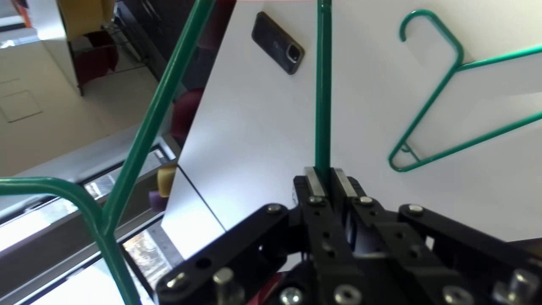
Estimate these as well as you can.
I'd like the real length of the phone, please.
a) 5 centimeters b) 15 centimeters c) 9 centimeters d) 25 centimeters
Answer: b)
